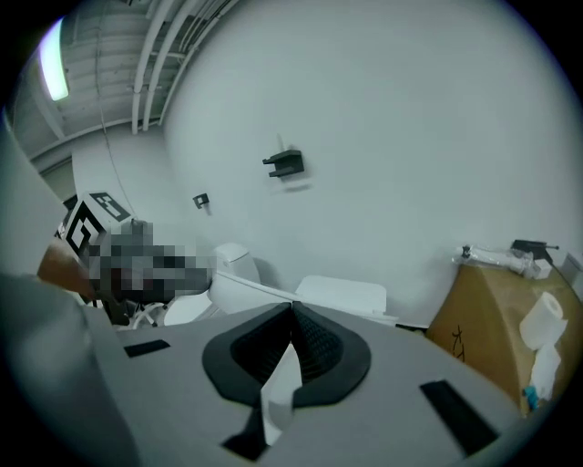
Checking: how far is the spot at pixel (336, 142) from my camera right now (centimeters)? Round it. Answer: Measured from the camera, the spot at pixel (336, 142) is 49 centimeters away.
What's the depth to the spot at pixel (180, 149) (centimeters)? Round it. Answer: Seen from the camera, the spot at pixel (180, 149) lies at a depth of 124 centimeters.
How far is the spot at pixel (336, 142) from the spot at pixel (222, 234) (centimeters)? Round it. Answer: The Euclidean distance from the spot at pixel (336, 142) to the spot at pixel (222, 234) measures 133 centimeters.
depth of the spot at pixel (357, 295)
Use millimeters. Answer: The estimated depth of the spot at pixel (357, 295) from the camera is 517 millimeters.
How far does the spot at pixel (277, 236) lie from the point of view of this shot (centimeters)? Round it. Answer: In this image, the depth of the spot at pixel (277, 236) is roughly 92 centimeters.
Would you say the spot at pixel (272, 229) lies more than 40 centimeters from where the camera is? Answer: Yep
